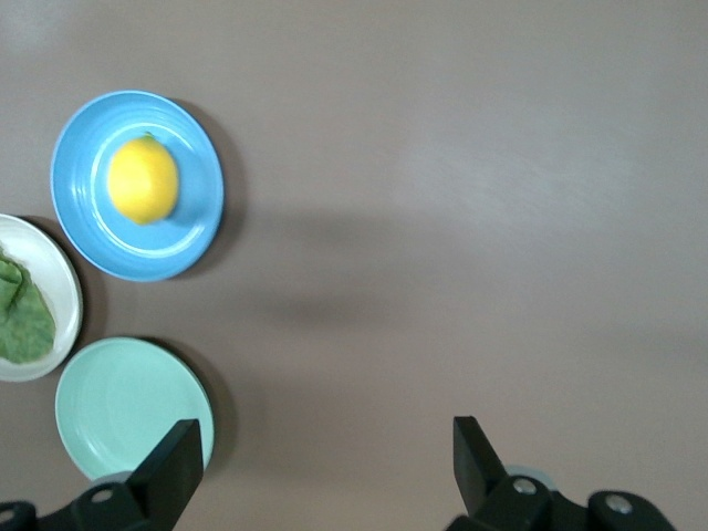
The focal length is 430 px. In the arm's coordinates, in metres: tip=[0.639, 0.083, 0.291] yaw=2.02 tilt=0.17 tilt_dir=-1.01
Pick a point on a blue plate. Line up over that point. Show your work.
Blue plate: at (153, 251)
Spot straight below the gripper: (390, 286)
Gap right in the picture ≈ -0.262 m
Gap up in the picture ≈ 0.036 m
Picture right, in the arm's axes = (cos(yaw), sin(yaw)) = (cos(2.02), sin(2.02)) = (-0.434, 0.901)
Picture up, in the arm's axes = (-sin(yaw), cos(yaw)) = (-0.901, -0.434)
Move = gap right · picture right + gap up · picture up = -0.262 · (-0.434, 0.901) + 0.036 · (-0.901, -0.434) = (0.081, -0.252) m
New position = tip + move = (0.639, 0.083) + (0.081, -0.252) = (0.720, -0.169) m
Distance to move = √(0.081² + (-0.252)²) = 0.265 m
Lined up before the move (within 0.02 m)? 0.265 ≥ 0.02, so no
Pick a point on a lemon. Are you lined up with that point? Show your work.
Lemon: at (144, 181)
Spot straight below the gripper: (390, 286)
Gap right in the picture ≈ -0.233 m
Gap up in the picture ≈ 0.109 m
Picture right, in the arm's axes = (cos(yaw), sin(yaw)) = (cos(2.02), sin(2.02)) = (-0.434, 0.901)
Picture up, in the arm's axes = (-sin(yaw), cos(yaw)) = (-0.901, -0.434)
Move = gap right · picture right + gap up · picture up = -0.233 · (-0.434, 0.901) + 0.109 · (-0.901, -0.434) = (0.003, -0.257) m
New position = tip + move = (0.639, 0.083) + (0.003, -0.257) = (0.642, -0.174) m
Distance to move = √(0.003² + (-0.257)²) = 0.257 m
Lined up (within 0.02 m)? 0.257 ≥ 0.02, so no
